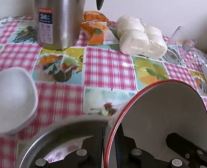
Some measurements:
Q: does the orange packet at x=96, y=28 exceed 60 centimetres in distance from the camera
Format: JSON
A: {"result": false}
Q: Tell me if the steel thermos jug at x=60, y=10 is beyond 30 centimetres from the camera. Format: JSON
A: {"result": false}
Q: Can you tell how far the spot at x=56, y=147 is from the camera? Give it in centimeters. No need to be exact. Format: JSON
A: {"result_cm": 15}
